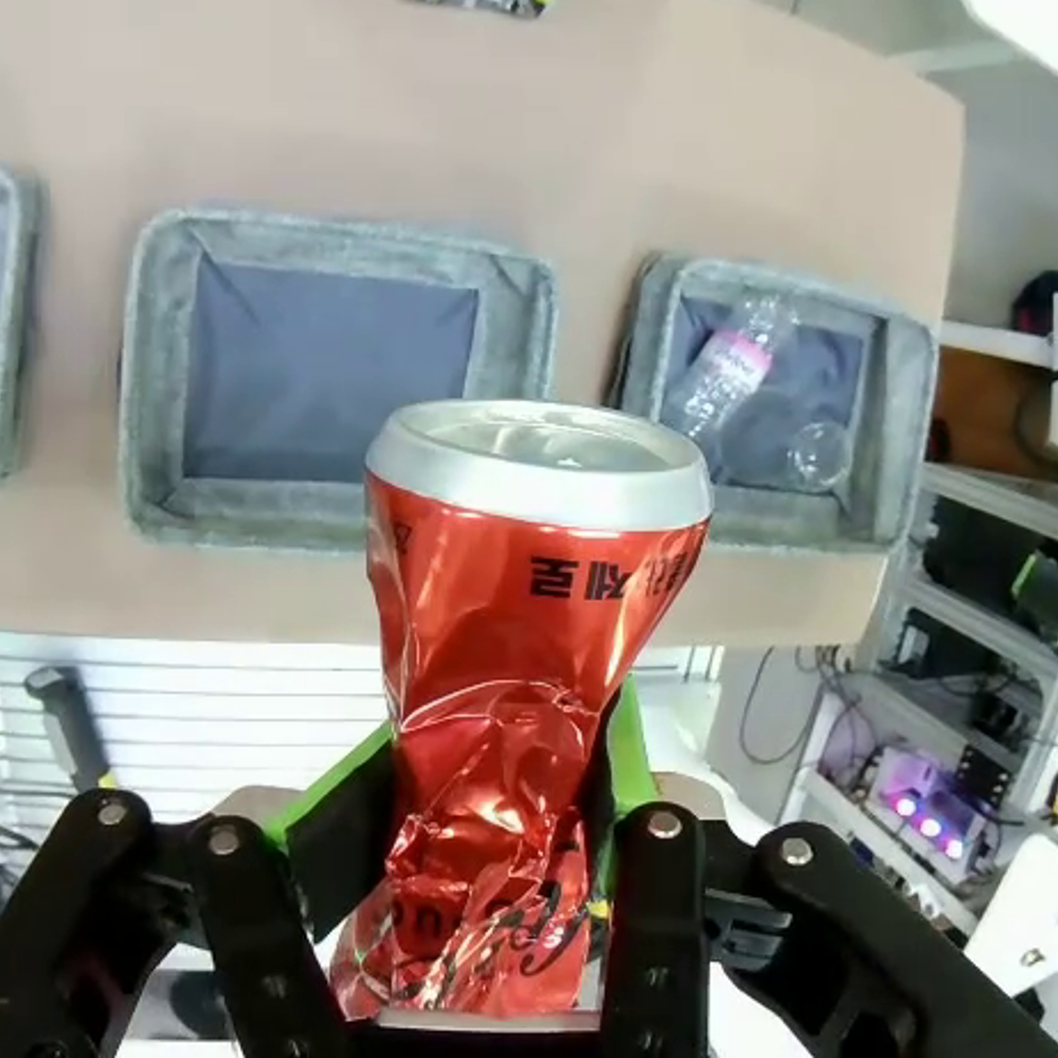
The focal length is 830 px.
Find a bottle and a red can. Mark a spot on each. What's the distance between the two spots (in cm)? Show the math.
Bottle: pixel (736, 358), depth ≈ 62.6 cm
Red can: pixel (537, 532), depth ≈ 11.0 cm
Gap in the image plane ≈ 24.1 cm
Depth gap = 62.6 - 11.0 = 51.6 cm
Straight-line distance = sqrt(gap in the image plane^2 + depth gap^2) = sqrt(24.1^2 + 51.6^2) = 57.0 cm
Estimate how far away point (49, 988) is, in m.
0.075
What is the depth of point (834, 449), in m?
0.734
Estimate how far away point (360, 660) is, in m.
0.841
